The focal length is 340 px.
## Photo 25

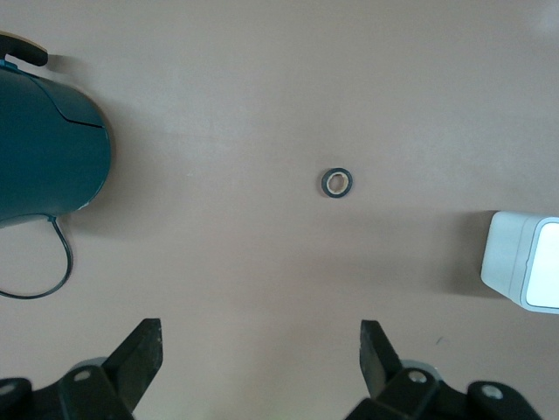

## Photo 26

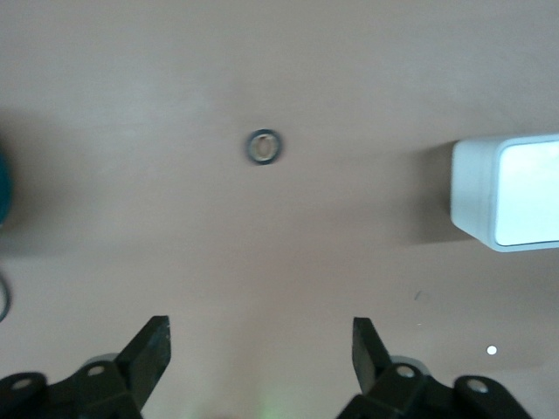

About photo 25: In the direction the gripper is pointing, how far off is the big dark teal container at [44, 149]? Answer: About 275 mm.
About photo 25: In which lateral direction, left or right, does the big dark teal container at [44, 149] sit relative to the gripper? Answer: Left, as far as I can tell.
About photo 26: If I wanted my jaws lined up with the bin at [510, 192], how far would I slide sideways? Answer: Roughly 297 mm right for the bin at [510, 192].
